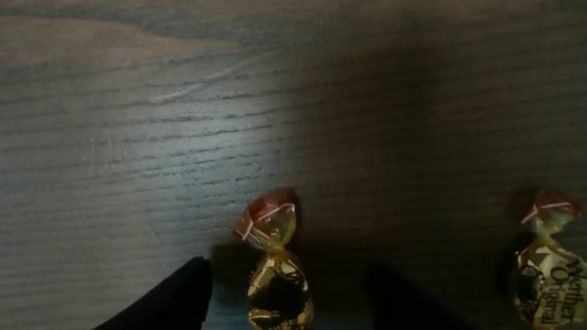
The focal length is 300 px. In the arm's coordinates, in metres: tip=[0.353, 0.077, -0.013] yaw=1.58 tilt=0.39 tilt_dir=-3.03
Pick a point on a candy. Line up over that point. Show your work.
Candy: at (274, 274)
Where the gripper would land: (292, 260)
Error right in the image: about -0.005 m
Error up in the image: about 0.001 m
Image right, in the arm's axes = (cos(yaw), sin(yaw)) = (cos(1.58), sin(1.58)) = (-0.009, 1.000)
Image up, in the arm's axes = (-sin(yaw), cos(yaw)) = (-1.000, -0.009)
Move = error right * image right + error up * image up = -0.005 * (-0.009, 1.000) + 0.001 * (-1.000, -0.009) = (-0.001, -0.005) m
Target = tip + move = (0.353, 0.077) + (-0.001, -0.005) = (0.352, 0.072) m
Length of the move = sqrt((-0.001)^2 + (-0.005)^2) = 0.005 m
Lined up to begin with (within 0.02 m)? 0.005 < 0.02, so yes
